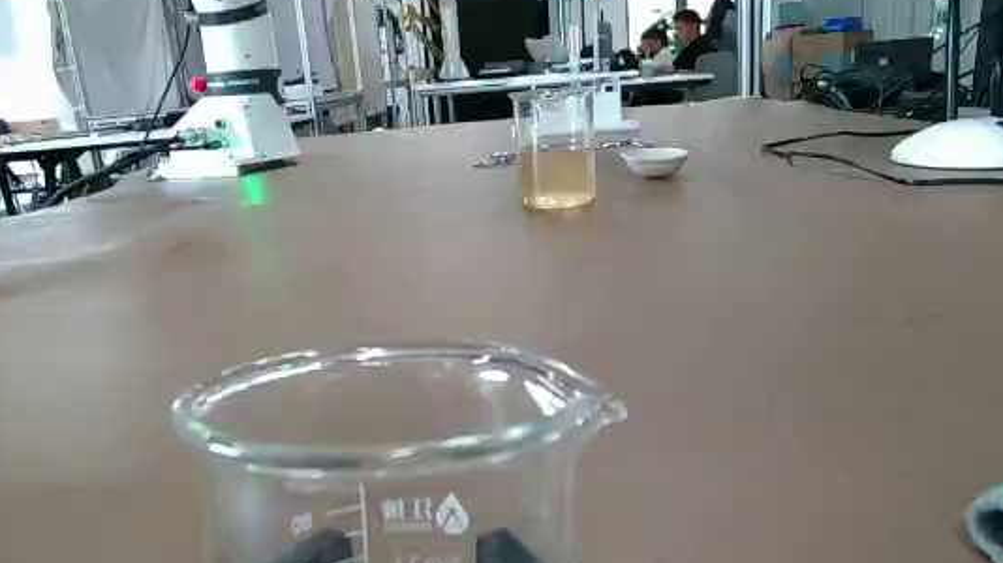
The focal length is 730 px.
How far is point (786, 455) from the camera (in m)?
0.23
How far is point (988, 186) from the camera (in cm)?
58.5
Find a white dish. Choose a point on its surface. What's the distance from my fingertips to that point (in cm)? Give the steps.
Where the fingertips would meet: pixel (424, 530), depth: about 15.6 cm
White dish: pixel (647, 160), depth: about 73.3 cm
Forward = object depth - fingertip depth = 73.3 - 15.6 = 57.7 cm
Right of the fingertips: about 19.2 cm
Down from the fingertips: about -17.1 cm
Straight-line distance = sqrt(forward^2 + right^2 + down^2) = sqrt(57.7^2 + 19.2^2 + (-17.1)^2) = 63.2 cm
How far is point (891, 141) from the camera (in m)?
0.87
